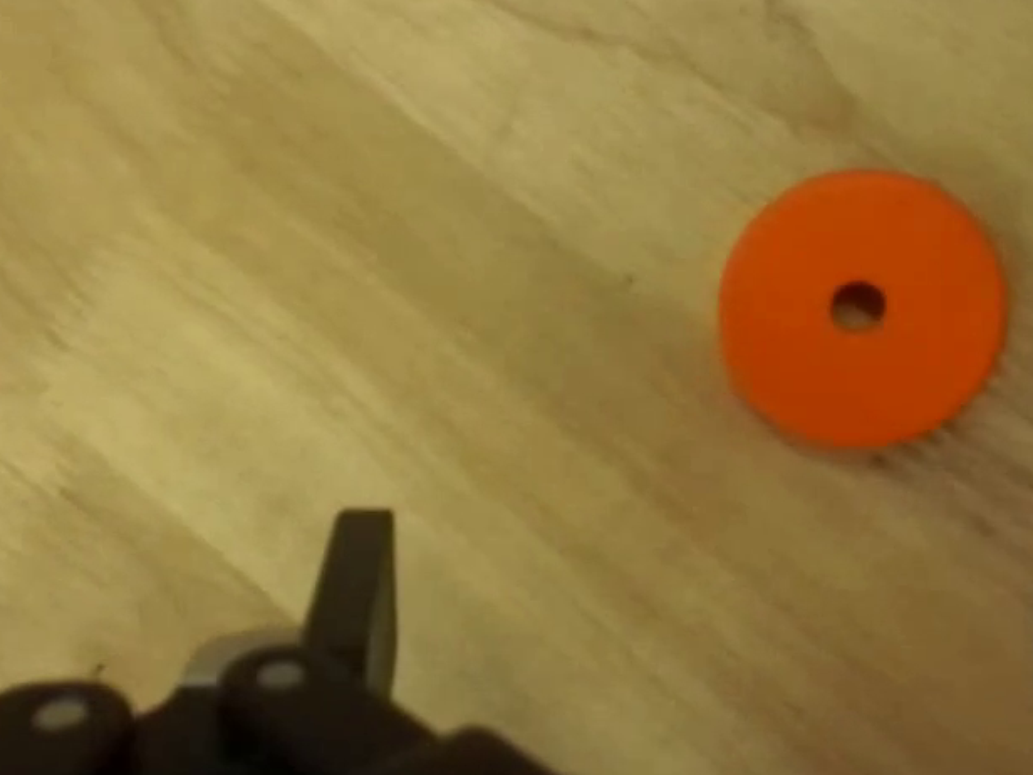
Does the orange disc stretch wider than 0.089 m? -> No
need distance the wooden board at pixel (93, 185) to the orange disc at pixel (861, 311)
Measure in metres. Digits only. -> 0.119
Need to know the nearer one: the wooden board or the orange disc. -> orange disc
